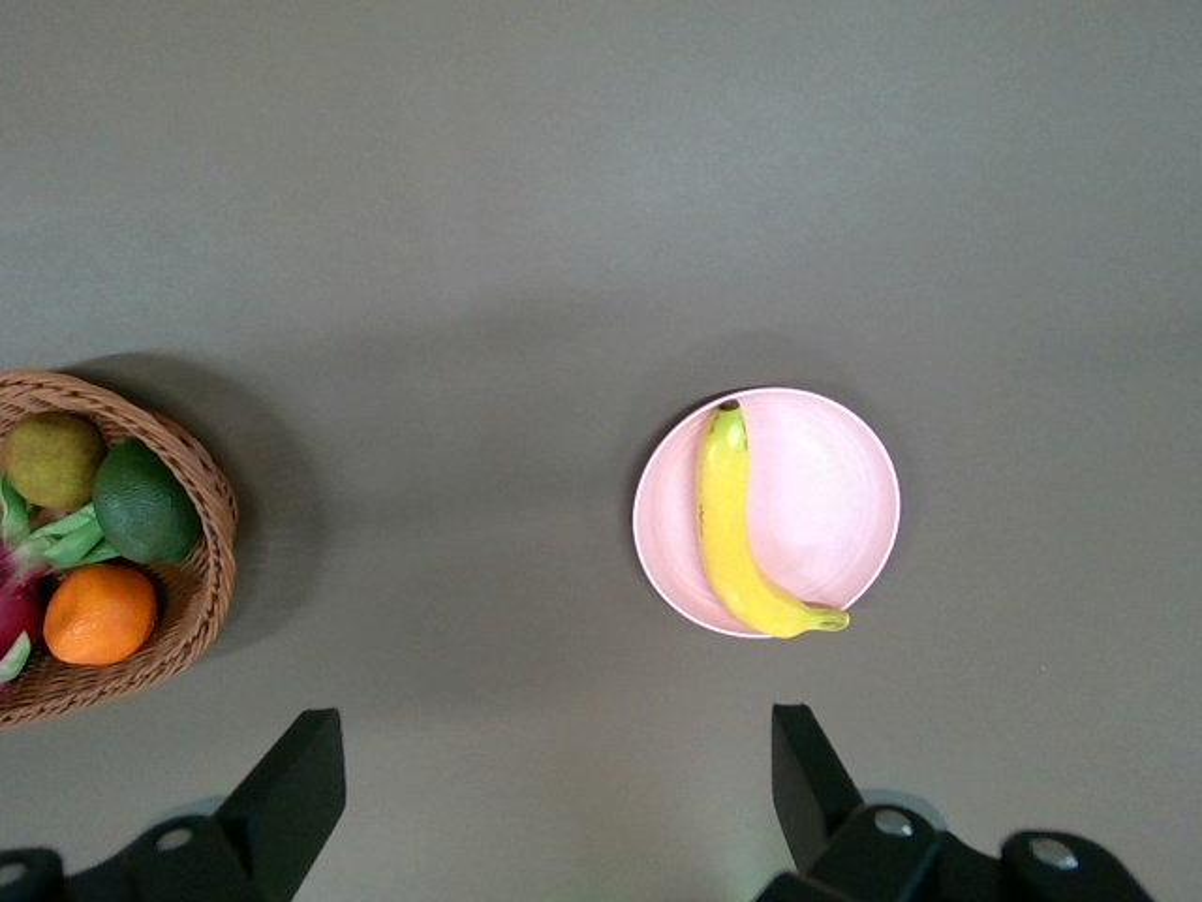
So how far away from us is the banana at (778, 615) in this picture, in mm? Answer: 545
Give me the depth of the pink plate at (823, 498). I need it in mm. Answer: 555
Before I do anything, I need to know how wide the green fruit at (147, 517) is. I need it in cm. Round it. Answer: 6
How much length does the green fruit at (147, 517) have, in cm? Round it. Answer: 8
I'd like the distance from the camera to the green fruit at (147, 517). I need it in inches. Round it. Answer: 19
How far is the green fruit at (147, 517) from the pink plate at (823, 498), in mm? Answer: 479
